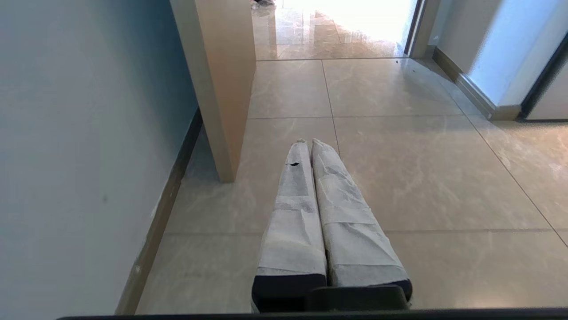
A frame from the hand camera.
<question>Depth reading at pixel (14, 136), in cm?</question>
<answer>Approx. 41.3 centimetres</answer>
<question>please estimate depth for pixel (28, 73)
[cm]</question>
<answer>Approx. 43.7 centimetres</answer>
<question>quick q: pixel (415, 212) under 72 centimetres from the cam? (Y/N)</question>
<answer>N</answer>
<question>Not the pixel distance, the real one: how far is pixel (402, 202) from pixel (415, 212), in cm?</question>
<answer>Approx. 5.0 centimetres</answer>
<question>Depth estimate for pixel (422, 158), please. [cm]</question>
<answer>Approx. 108.9 centimetres</answer>
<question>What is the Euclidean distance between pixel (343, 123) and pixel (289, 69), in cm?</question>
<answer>Approx. 57.6 centimetres</answer>
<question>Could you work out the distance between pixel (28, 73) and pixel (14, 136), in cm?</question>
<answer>Approx. 10.1 centimetres</answer>
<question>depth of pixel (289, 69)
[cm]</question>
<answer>Approx. 165.6 centimetres</answer>
